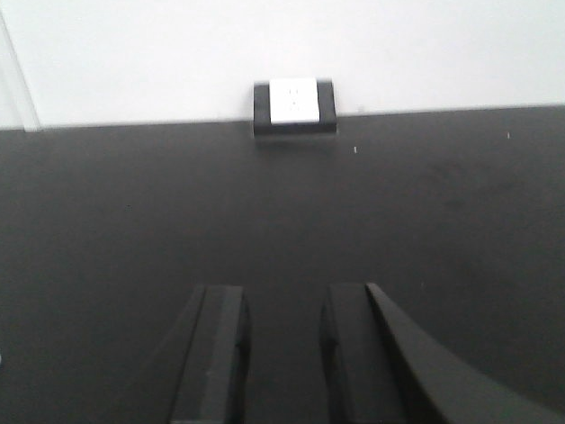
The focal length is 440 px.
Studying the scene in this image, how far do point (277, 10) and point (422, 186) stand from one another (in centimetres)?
39.2

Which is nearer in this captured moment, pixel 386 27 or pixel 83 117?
pixel 386 27

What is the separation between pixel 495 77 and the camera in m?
0.81

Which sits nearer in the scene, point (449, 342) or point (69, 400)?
point (69, 400)

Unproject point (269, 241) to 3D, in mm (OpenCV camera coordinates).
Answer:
(-16, 36, 538)

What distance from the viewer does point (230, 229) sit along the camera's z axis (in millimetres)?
564

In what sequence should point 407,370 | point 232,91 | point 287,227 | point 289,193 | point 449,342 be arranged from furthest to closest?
1. point 232,91
2. point 289,193
3. point 287,227
4. point 449,342
5. point 407,370

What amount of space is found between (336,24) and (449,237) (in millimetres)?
438

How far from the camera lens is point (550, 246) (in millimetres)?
507

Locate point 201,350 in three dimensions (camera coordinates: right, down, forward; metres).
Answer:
(-0.016, 0.028, 0.090)

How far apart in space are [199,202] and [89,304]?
207 millimetres

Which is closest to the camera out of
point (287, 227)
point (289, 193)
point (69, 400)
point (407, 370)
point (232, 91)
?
point (407, 370)

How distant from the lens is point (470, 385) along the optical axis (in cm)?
7.4

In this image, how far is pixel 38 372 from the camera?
40.0 cm

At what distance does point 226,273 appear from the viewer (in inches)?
19.47

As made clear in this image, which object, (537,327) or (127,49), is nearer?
(537,327)

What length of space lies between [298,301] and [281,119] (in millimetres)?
409

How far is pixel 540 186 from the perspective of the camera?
0.61m

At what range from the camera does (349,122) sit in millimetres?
821

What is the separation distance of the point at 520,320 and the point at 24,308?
0.49 m

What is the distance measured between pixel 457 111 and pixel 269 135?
1.190ft

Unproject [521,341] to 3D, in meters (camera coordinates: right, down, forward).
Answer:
(0.212, 0.115, 0.403)

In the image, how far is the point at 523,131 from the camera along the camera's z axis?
752mm
